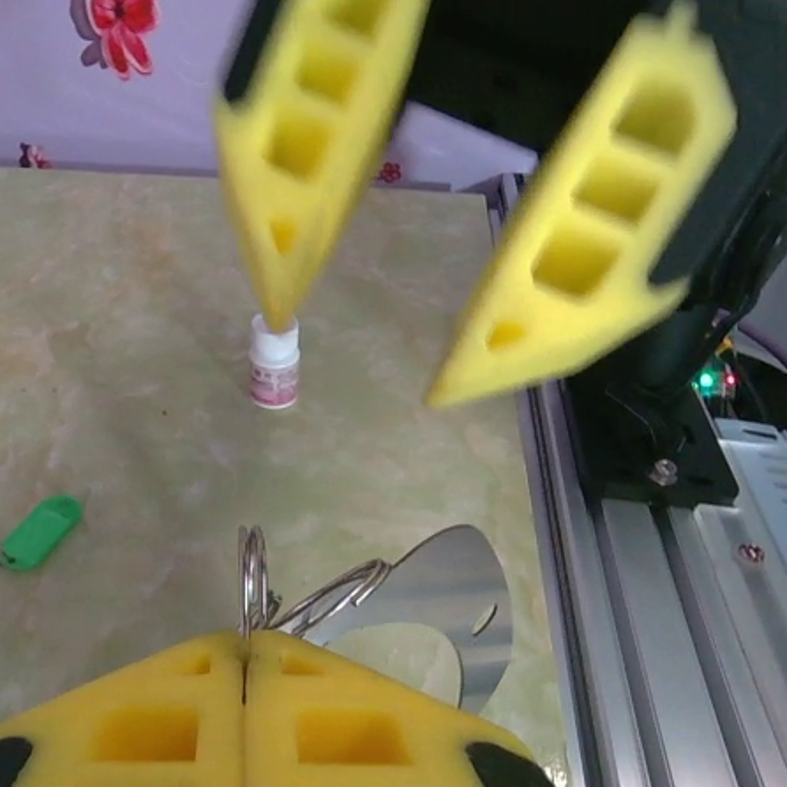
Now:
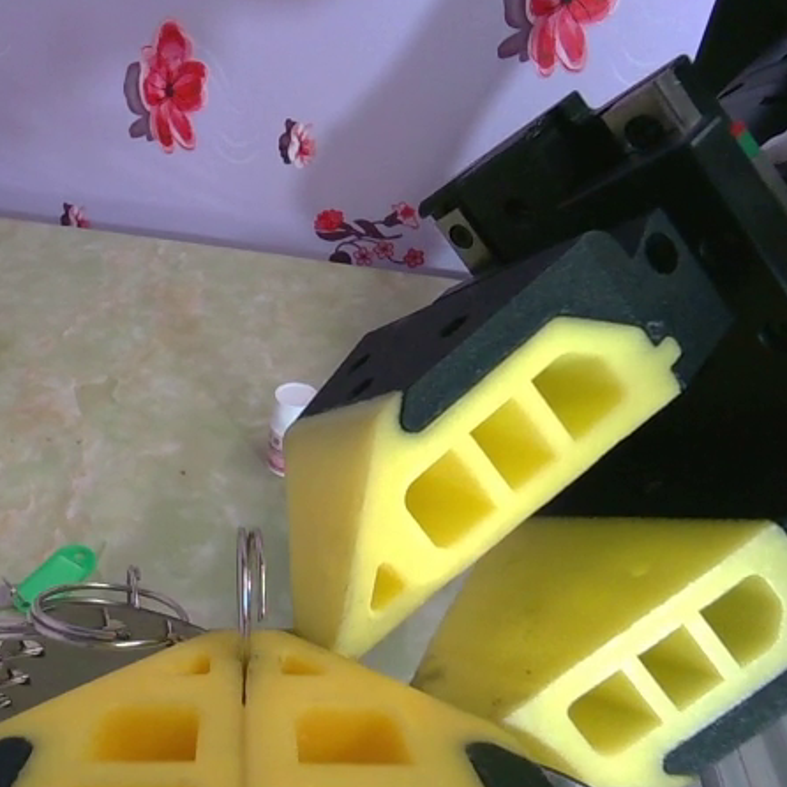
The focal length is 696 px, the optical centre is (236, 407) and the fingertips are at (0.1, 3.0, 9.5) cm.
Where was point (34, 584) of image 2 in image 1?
[19, 540]
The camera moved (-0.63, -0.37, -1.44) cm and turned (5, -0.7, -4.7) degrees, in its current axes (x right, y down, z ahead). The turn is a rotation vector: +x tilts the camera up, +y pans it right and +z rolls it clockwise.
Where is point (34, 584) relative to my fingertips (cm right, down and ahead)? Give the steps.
In image 1: (19, 540)
Lens distortion: small
Without the rotation = (19, 540) rotated by (-5, 0.7, 4.7) degrees = (11, 585)
Parallax in x = 11 - 34 = -23 px
Pixels from centre = 11 - 236 = -225 px
Depth = (focal length × move right - pixels from centre × move ahead) / parallax = (696 × (-0.63) - (-225) × (-1.44)) / (-23) = (-438.48 - 324) / (-23) = -762.48 / (-23) = 33.2 cm
Right of the camera = (x - centre x) × depth / focal length = (34 - 236) × 33.2 / 696 = -9.6 cm
Down from the camera = (y - centre y) × depth / focal length = (584 - 407) × 33.2 / 696 = 8.4 cm
Offset = (right, down, depth) - fingertips = (-9.6, 8.4, 33.2) - (0.1, 3.0, 9.5) = (-9.7, 5.4, 23.7) cm
Between the fingers? no
